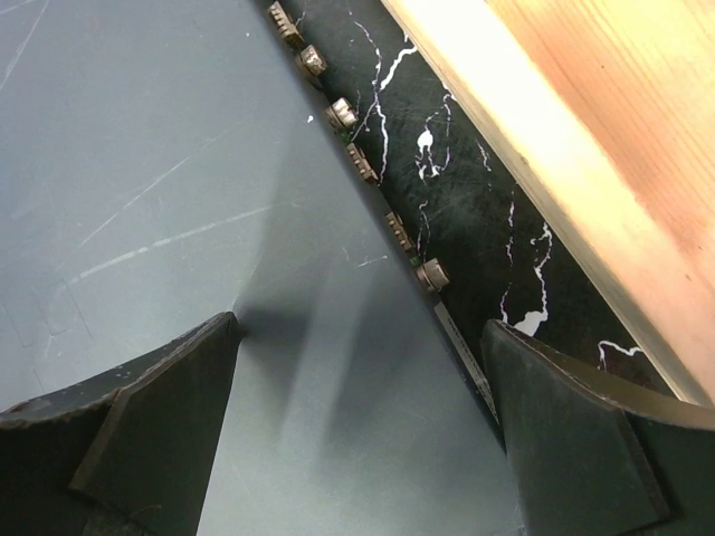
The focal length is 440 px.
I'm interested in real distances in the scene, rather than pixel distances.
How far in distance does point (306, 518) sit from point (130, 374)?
0.299 feet

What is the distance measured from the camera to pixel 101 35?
0.537 ft

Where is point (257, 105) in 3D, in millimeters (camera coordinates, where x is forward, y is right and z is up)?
(145, -35, 56)

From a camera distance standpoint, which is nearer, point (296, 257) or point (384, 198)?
point (296, 257)

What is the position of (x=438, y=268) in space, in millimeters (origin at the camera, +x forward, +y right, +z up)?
(150, 26, 1)

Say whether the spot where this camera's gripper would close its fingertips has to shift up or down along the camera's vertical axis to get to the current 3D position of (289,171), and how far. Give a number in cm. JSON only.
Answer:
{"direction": "up", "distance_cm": 5.3}

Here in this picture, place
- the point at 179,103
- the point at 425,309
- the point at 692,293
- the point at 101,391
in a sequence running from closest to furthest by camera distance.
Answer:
the point at 101,391, the point at 692,293, the point at 425,309, the point at 179,103

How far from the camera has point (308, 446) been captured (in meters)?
0.148

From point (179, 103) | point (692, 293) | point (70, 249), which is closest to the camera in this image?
point (692, 293)

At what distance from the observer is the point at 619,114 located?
148 millimetres

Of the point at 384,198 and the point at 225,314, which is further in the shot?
the point at 384,198

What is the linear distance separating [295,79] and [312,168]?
0.030m

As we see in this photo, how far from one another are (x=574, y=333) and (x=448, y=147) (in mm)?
84

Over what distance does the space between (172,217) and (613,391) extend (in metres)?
0.146

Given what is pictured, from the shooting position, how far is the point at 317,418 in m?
0.146

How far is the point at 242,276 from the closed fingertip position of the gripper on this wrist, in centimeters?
4.3

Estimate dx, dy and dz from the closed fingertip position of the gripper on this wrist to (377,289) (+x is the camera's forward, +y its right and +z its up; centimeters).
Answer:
(-1.2, 0.6, 1.4)

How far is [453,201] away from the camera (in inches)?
6.70

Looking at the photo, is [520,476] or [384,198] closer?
[520,476]

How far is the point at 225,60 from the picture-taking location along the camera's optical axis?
0.485 ft

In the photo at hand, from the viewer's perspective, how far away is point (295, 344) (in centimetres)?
14.7

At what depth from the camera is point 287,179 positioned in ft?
0.471

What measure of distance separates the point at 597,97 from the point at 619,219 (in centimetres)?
6.6

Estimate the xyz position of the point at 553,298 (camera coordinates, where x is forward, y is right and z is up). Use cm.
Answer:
(16.1, 7.1, -1.0)

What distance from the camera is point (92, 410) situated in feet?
0.233

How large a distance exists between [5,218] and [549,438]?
8.80 inches

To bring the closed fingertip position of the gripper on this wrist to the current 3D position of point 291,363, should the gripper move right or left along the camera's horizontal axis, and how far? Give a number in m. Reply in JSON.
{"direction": "left", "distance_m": 0.022}
